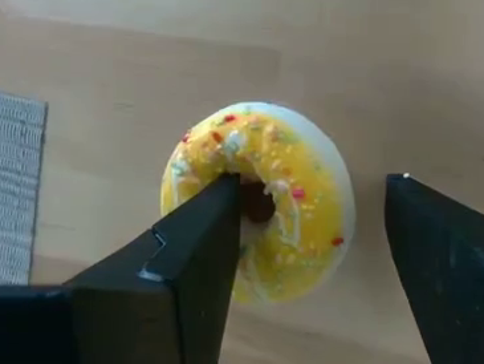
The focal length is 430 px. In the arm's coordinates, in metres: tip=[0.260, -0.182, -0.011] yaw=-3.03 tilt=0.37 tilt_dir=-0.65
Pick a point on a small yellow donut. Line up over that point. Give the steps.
Small yellow donut: pixel (256, 198)
Spot straight below the gripper: (323, 198)
Error right in the image ≈ -0.013 m
Error up in the image ≈ 0.002 m
Image right, in the arm's axes = (cos(yaw), sin(yaw)) = (cos(-3.03), sin(-3.03)) = (-0.994, -0.111)
Image up, in the arm's axes = (-sin(yaw), cos(yaw)) = (0.111, -0.994)
Move = error right * image right + error up * image up = -0.013 * (-0.994, -0.111) + 0.002 * (0.111, -0.994) = (0.013, -0.001) m
Goal = tip + move = (0.260, -0.182) + (0.013, -0.001) = (0.273, -0.183) m
Distance to move = sqrt(0.013^2 + (-0.001)^2) = 0.013 m
Lined up before the move (within 0.02 m)? 0.013 < 0.02, so yes
